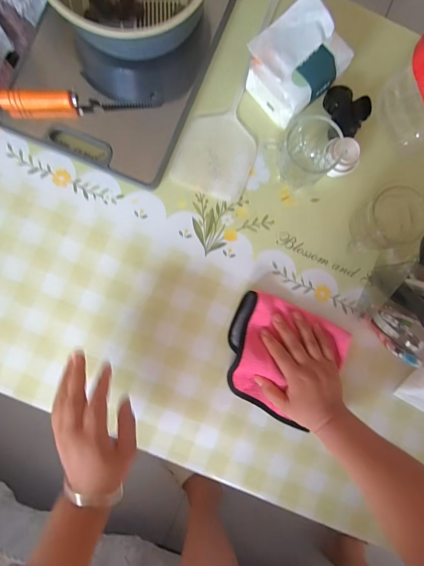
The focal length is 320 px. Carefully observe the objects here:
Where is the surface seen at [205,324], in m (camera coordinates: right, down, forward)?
(-0.009, 0.061, 0.476)

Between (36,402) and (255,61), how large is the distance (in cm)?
56.0

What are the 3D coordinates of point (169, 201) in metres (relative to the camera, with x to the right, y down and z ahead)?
(-0.064, -0.122, 0.482)

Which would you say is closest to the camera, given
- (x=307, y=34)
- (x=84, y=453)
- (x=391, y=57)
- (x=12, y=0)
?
(x=84, y=453)

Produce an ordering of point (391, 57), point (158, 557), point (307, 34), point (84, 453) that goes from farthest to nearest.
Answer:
point (158, 557) → point (391, 57) → point (307, 34) → point (84, 453)

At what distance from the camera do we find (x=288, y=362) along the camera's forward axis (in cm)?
43.9

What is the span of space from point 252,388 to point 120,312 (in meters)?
0.22

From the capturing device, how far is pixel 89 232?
0.48 metres

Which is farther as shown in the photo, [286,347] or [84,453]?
[286,347]

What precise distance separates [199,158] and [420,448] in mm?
553

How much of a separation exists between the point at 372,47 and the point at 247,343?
504 millimetres

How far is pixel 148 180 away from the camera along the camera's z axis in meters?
0.48

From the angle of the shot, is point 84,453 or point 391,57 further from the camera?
point 391,57

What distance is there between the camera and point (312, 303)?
48.6 centimetres

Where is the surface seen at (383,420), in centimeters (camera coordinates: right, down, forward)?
(25.7, 20.6, 47.3)

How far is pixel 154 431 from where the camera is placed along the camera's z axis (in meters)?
0.47

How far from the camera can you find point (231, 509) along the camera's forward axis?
3.283ft

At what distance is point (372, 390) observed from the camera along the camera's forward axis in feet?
1.57

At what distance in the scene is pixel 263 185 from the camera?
0.48m

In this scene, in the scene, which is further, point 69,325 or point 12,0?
point 12,0

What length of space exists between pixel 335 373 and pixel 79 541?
359 millimetres

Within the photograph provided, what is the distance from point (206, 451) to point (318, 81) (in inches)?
21.60

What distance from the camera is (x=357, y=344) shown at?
19.11 inches
